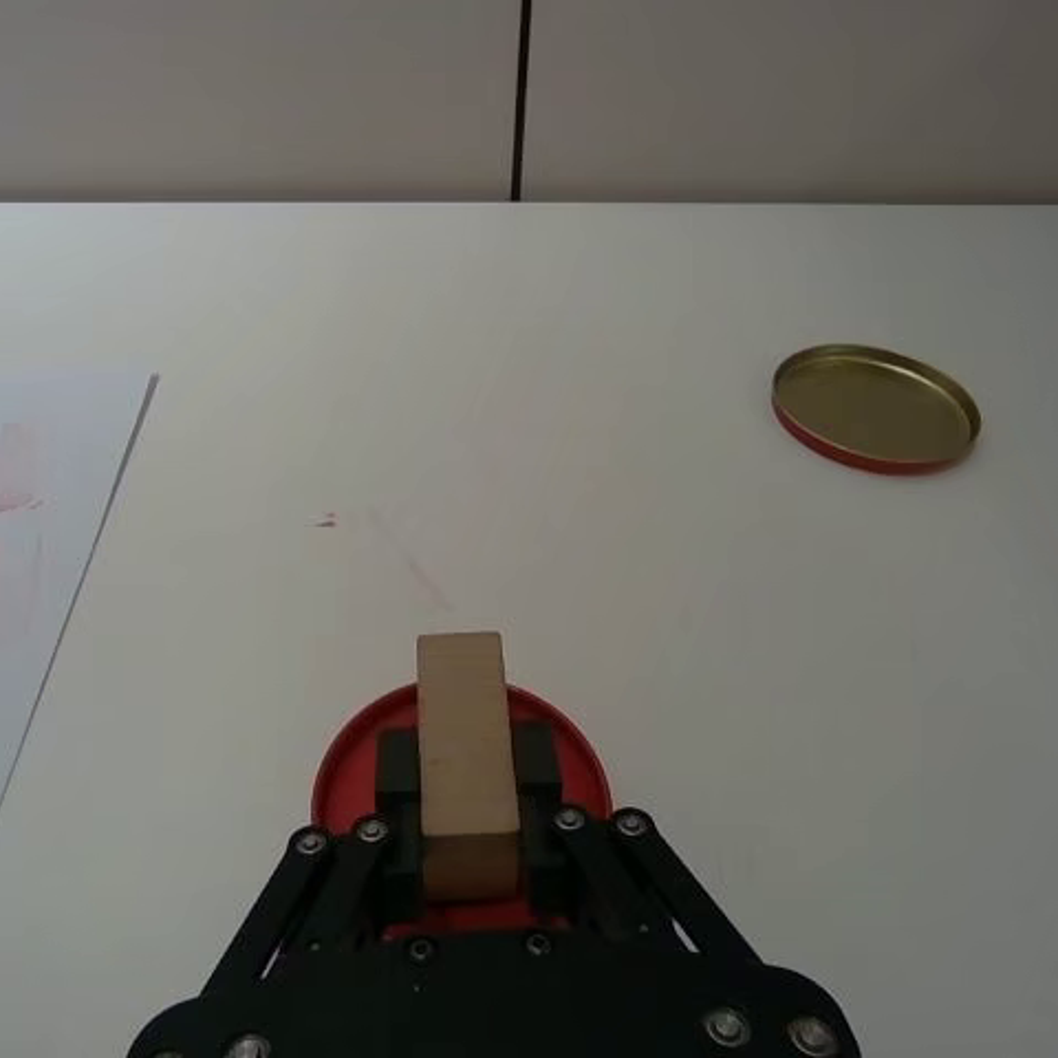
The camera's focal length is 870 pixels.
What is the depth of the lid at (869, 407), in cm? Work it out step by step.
Physical size ~ 6.5 cm
Endpoints: (773, 376), (972, 442)
Size in the image = sqrt((972 - 773)**2 + (442 - 376)**2) = 210 px
Distance from the camera = focal length * physical size / size in the image = 870 * 6.5 / 210 = 26.9 cm
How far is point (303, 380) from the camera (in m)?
0.295
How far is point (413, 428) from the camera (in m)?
0.281
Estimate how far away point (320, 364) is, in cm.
30.1
